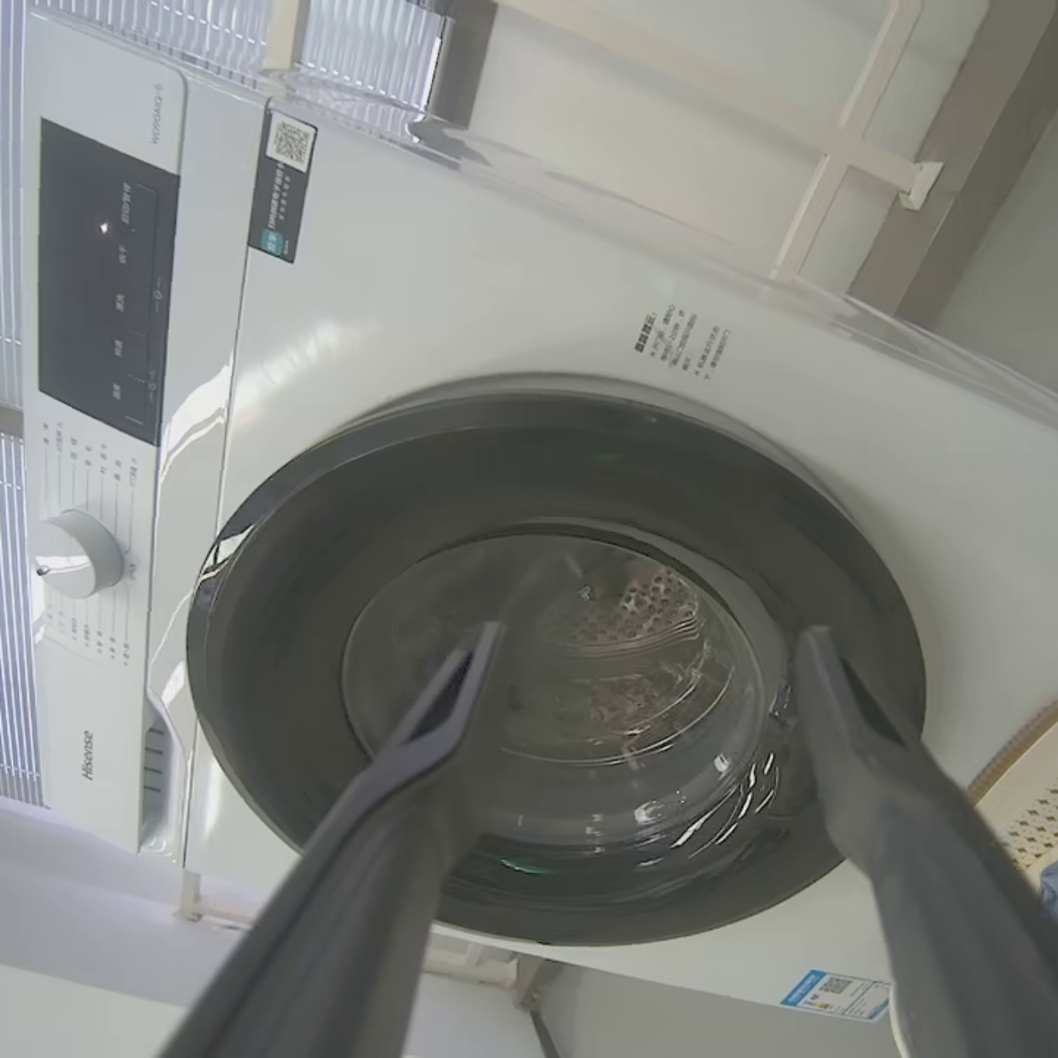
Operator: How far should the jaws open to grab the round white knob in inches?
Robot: 2.3 inches
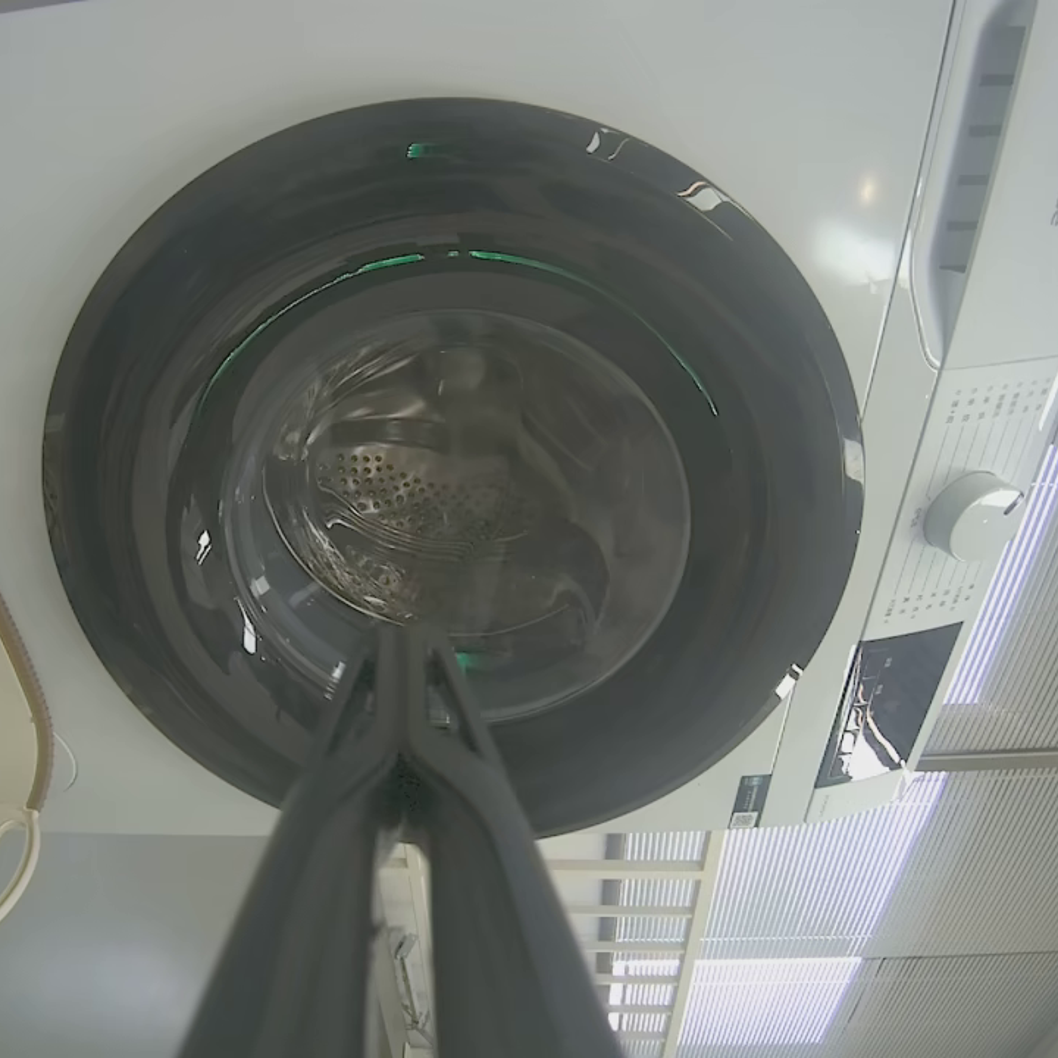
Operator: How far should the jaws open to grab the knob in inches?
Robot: 2.0 inches
